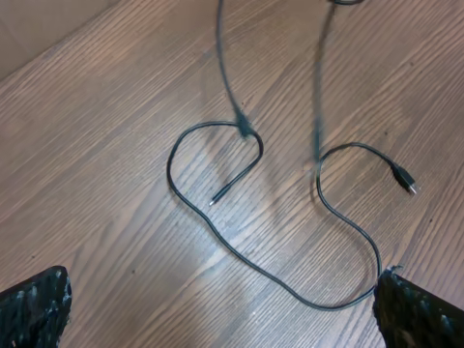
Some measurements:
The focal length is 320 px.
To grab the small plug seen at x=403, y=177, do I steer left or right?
Right, I think.
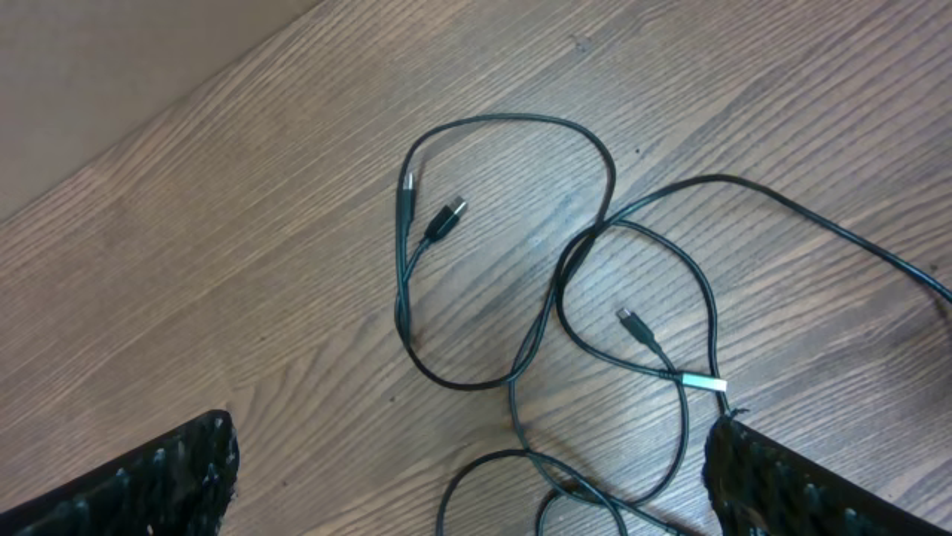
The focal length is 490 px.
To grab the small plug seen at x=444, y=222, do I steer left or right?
Left, I think.
